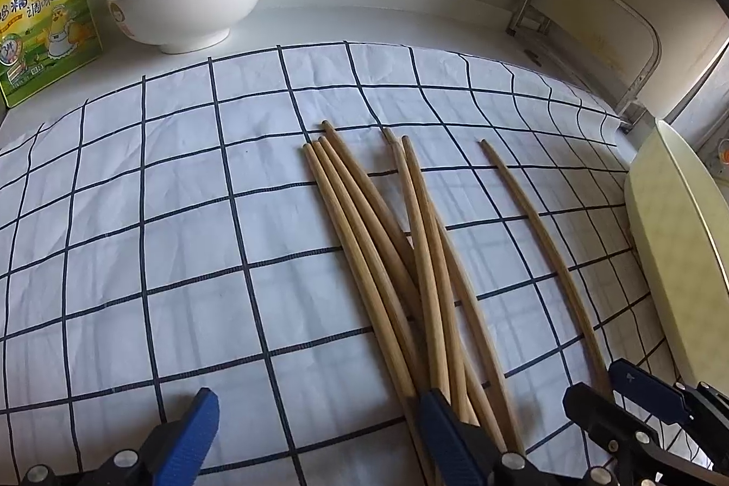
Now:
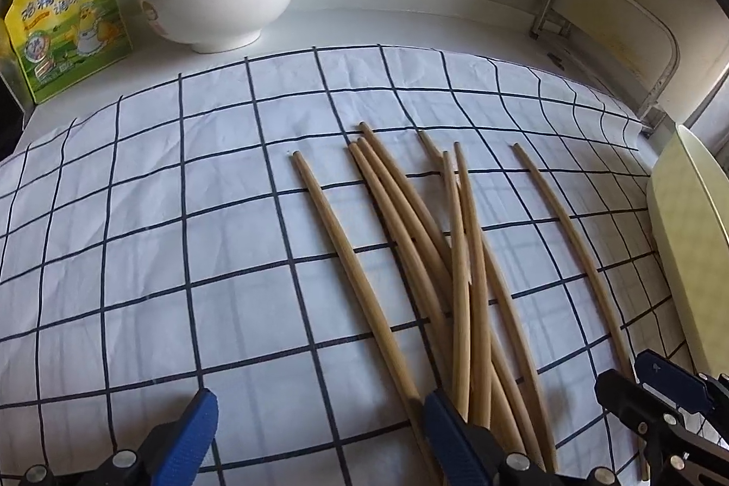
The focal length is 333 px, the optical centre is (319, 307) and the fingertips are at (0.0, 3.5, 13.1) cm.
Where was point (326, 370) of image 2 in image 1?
[280, 378]
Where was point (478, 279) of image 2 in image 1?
[441, 280]
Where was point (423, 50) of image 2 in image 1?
[392, 46]
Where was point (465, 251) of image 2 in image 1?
[427, 251]
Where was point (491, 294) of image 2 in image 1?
[456, 295]
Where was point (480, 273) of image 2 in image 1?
[442, 273]
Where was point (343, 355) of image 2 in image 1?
[297, 362]
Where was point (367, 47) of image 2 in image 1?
[333, 44]
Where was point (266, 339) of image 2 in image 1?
[221, 347]
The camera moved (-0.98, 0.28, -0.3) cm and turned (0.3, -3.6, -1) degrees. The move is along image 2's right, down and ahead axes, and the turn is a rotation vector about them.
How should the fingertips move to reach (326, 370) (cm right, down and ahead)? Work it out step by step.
Match in image 1: (280, 378)
Lens distortion: small
Corrected for the turn = (280, 378) rotated by (-0.3, 3.6, 1) degrees = (300, 379)
Parallax in x = 300 - 326 = -26 px
Pixels from centre = 300 - 319 = -19 px
Depth = (focal length × move right - pixels from centre × move ahead) / parallax = (333 × (-0.98) - (-19) × (-0.3)) / (-26) = (-326.34 - 5.7) / (-26) = -332.04 / (-26) = 12.8 cm
Right of the camera = (x - centre x) × depth / focal length = (326 - 319) × 12.8 / 333 = 0.3 cm
Down from the camera = (y - centre y) × depth / focal length = (370 - 307) × 12.8 / 333 = 2.4 cm
From the fingertips = (right, down, depth) - fingertips = (0.3, 2.4, 12.8) - (0.0, 3.5, 13.1) = (0.3, -1.1, -0.3) cm
Between the fingers? maybe
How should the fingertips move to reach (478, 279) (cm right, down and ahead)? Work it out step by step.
Match in image 1: (441, 280)
Lens distortion: too large to triangulate
Estimated depth ≈ 13.3 cm
Right of the camera ≈ 6.9 cm
Down from the camera ≈ -1.2 cm
From the fingertips = (right, down, depth) - fingertips = (6.9, -1.2, 13.3) - (0.0, 3.5, 13.1) = (6.9, -4.7, 0.2) cm
Between the fingers? no
